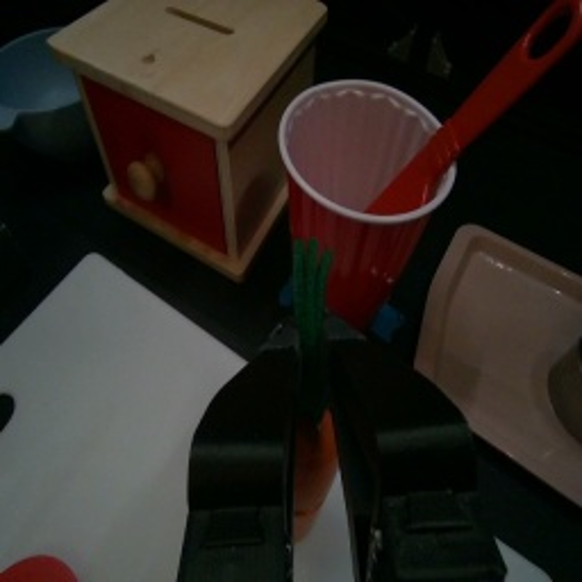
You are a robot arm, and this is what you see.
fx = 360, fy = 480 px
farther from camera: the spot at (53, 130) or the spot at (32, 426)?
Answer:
The spot at (53, 130)
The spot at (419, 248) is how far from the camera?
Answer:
0.333 metres
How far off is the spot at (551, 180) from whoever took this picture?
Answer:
0.387 metres
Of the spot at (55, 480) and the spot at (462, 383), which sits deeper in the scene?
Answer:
The spot at (462, 383)
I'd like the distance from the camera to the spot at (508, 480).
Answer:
0.233 metres
